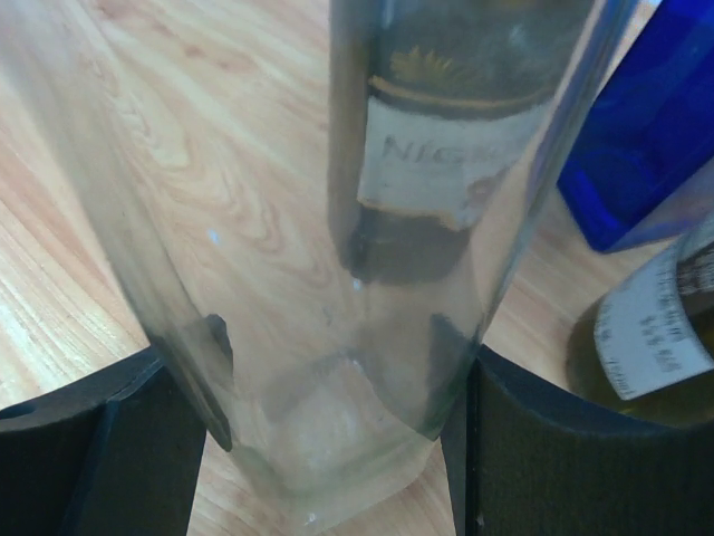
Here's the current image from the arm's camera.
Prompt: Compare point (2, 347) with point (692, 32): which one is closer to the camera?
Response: point (692, 32)

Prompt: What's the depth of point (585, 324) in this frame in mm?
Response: 206 mm

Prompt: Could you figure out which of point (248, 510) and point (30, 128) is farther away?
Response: point (30, 128)

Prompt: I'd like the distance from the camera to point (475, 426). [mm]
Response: 98 mm

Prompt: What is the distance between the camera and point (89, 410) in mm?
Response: 75 mm

